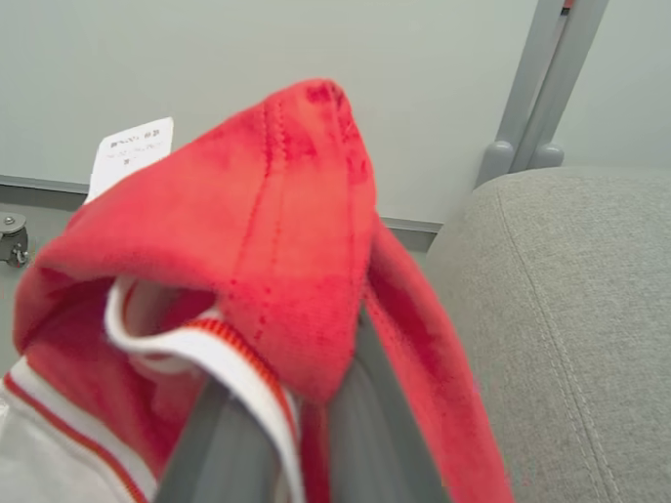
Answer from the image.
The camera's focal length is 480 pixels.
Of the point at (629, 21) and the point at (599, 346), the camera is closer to the point at (599, 346).
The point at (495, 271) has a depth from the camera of 38 centimetres.
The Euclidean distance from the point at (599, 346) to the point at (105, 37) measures 73 centimetres.
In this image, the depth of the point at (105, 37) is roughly 68 centimetres.
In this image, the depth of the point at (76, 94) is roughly 74 centimetres.
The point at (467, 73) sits 68 centimetres from the camera.
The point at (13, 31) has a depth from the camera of 68 centimetres.
